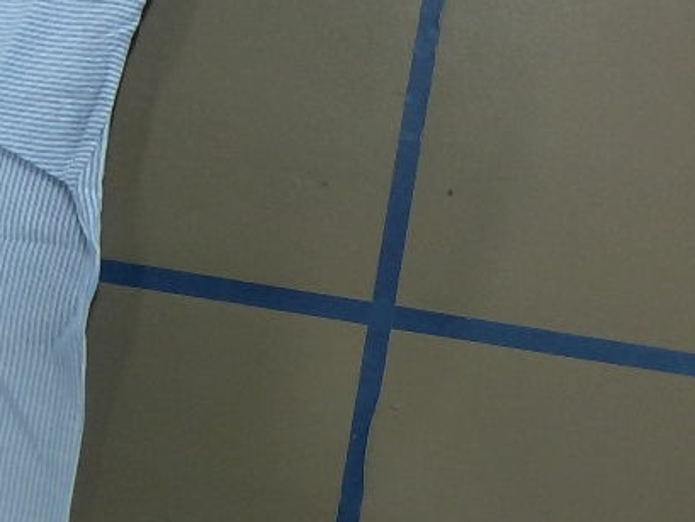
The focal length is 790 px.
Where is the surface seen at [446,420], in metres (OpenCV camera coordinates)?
(0.042, 0.068, 0.337)

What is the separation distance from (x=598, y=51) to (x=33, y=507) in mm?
310

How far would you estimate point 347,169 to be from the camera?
1.111 ft

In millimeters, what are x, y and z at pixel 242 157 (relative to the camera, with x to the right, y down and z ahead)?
(-45, -45, 338)

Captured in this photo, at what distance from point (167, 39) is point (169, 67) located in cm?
1.2

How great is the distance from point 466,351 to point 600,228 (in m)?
0.079

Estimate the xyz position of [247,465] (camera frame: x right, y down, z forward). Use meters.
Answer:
(-0.042, 0.086, 0.336)

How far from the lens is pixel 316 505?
0.336m

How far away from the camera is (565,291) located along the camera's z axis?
0.339 meters

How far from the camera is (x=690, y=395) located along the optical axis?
339mm

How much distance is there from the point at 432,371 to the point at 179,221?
0.126 metres

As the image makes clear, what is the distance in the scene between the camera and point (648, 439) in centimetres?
33.9

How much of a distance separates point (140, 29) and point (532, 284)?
8.02 inches

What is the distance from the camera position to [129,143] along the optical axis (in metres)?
0.338

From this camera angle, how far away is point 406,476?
1.104 feet

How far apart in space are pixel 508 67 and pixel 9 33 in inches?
8.55

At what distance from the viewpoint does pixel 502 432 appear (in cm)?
33.8

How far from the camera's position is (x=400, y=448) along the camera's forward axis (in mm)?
337
